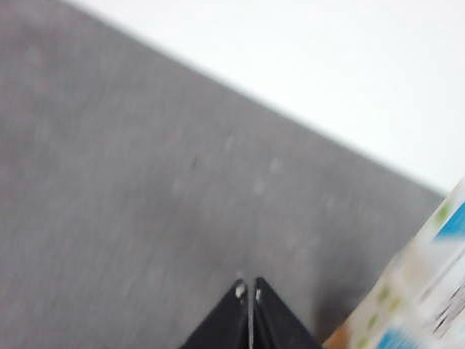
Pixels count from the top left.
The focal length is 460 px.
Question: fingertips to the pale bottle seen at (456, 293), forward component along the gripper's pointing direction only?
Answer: 101 millimeters

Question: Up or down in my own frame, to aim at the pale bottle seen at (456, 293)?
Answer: Down

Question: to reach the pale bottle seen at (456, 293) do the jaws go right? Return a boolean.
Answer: True

